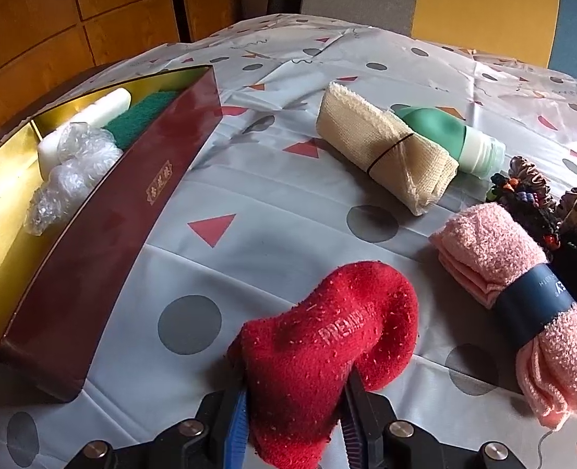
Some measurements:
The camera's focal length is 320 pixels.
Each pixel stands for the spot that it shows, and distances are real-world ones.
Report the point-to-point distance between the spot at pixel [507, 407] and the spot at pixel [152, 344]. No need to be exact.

0.17 metres.

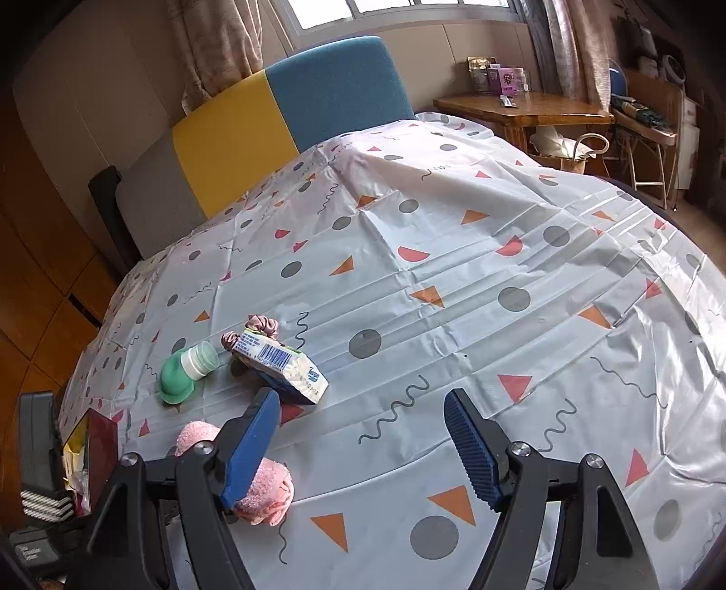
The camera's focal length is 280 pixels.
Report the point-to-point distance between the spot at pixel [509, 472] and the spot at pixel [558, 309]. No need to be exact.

0.19 metres.

